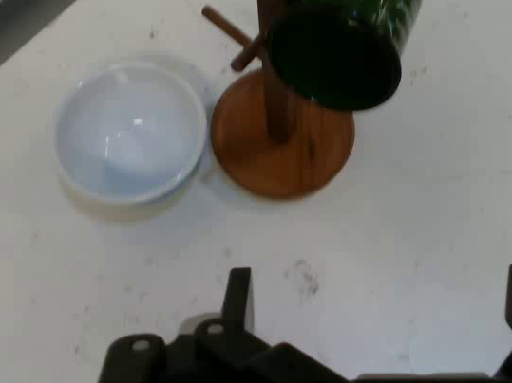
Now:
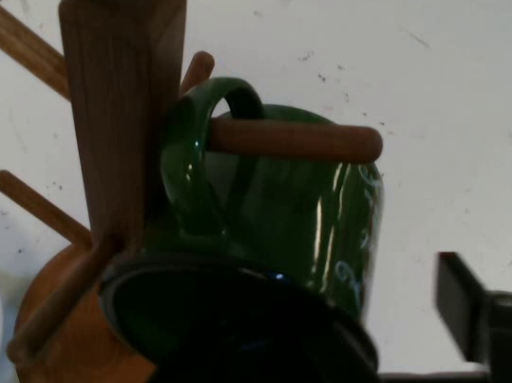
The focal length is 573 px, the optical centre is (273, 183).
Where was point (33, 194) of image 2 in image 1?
[223, 20]
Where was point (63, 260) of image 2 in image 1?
[233, 90]
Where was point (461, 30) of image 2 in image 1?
out of view
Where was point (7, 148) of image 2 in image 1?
[188, 24]
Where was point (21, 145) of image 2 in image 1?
[197, 21]
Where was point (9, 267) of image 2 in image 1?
[200, 99]
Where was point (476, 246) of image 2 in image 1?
out of view
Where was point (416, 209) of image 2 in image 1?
[492, 40]
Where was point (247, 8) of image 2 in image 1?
out of view
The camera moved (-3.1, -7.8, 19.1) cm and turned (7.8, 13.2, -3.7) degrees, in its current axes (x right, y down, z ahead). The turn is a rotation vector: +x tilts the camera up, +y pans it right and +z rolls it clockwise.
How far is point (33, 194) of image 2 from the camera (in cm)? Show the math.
Same point in image 1: (223, 20)
Lens distortion: small
With the camera's turn undone = (223, 20) rotated by (-7.8, -13.2, 3.7) degrees = (97, 89)
Shift in y = 89 - 194 = -105 px
Pixels from centre = 89 - 183 = -94 px
Depth = (focal length × move down - pixels from centre × move ahead) / shift = (573 × (-7.8) - (-94) × 19.1) / (-105) = (-4469.4 - (-1795.4)) / (-105) = -2674 / (-105) = 25.5 cm
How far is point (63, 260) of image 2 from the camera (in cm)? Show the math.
Same point in image 1: (233, 90)
Lens distortion: small
With the camera's turn undone = (233, 90) rotated by (-7.8, -13.2, 3.7) degrees = (101, 160)
Shift in y = 160 - 260 = -100 px
Pixels from centre = 160 - 183 = -23 px
Depth = (focal length × move down - pixels from centre × move ahead) / shift = (573 × (-7.8) - (-23) × 19.1) / (-100) = (-4469.4 - (-439.3)) / (-100) = -4030.1 / (-100) = 40.3 cm
